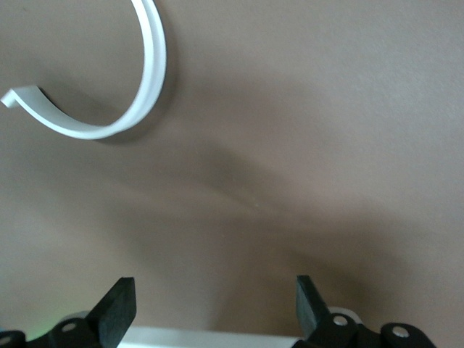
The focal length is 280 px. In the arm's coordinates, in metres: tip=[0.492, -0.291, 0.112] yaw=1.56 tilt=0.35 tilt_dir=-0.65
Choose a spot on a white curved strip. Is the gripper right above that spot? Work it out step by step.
White curved strip: pixel (27, 97)
Spot straight below the gripper: (248, 198)
Offset right in the picture ≈ -0.211 m
Offset up in the picture ≈ 0.097 m
Picture right, in the arm's axes = (cos(yaw), sin(yaw)) = (cos(1.56), sin(1.56)) = (0.011, 1.000)
Picture up, in the arm's axes = (-sin(yaw), cos(yaw)) = (-1.000, 0.011)
Move = offset right · picture right + offset up · picture up = -0.211 · (0.011, 1.000) + 0.097 · (-1.000, 0.011) = (-0.099, -0.210) m
Target = tip + move = (0.492, -0.291) + (-0.099, -0.210) = (0.393, -0.501) m
Length of the move = √((-0.099)² + (-0.210)²) = 0.232 m
Lined up (within 0.02 m)? 0.232 ≥ 0.02, so no
